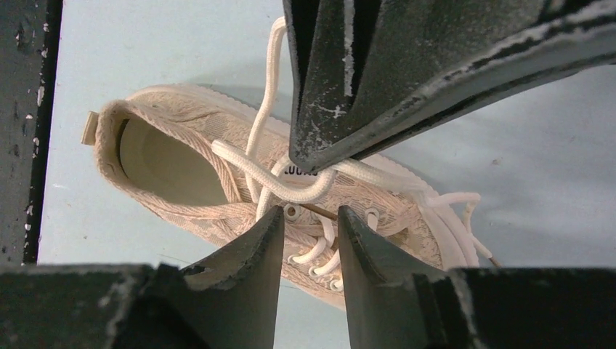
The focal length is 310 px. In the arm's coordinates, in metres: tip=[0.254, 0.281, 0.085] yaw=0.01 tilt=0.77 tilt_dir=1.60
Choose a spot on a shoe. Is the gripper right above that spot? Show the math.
Shoe: pixel (191, 150)
Spot straight below the gripper: (310, 204)
Error right in the image ~ -0.062 m
Error up in the image ~ 0.030 m
Image right, in the arm's axes = (cos(yaw), sin(yaw)) = (cos(0.01), sin(0.01)) = (1.000, 0.010)
Image up, in the arm's axes = (-sin(yaw), cos(yaw)) = (-0.010, 1.000)
Move = error right * image right + error up * image up = -0.062 * (1.000, 0.010) + 0.030 * (-0.010, 1.000) = (-0.062, 0.029) m
Target = tip + move = (0.254, 0.281) + (-0.062, 0.029) = (0.192, 0.310) m
Distance to move = sqrt((-0.062)**2 + 0.029**2) = 0.068 m
Lined up (within 0.02 m)? 0.068 >= 0.02, so no
